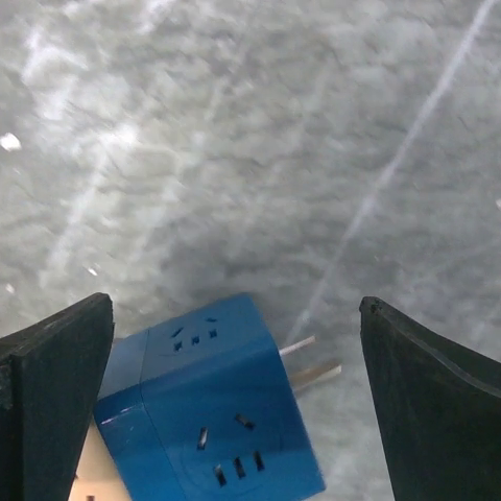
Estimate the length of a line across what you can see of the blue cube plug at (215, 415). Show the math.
Real span ≈ 5.8 cm
Edges: (110, 452), (291, 389)
Apparent span = √((291 - 110)² + (452 - 389)²) = 192 px
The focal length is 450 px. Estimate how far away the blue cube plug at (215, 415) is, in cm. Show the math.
Depth = focal length × real span / apparent span = 450 × 5.8 / 192 = 13.6 cm
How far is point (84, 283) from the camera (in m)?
0.19
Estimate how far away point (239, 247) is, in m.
0.19
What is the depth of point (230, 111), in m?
0.18
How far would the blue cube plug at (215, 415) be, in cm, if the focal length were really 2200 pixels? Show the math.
Depth = focal length × real span / apparent span = 2200 × 5.8 / 192 = 66.5 cm
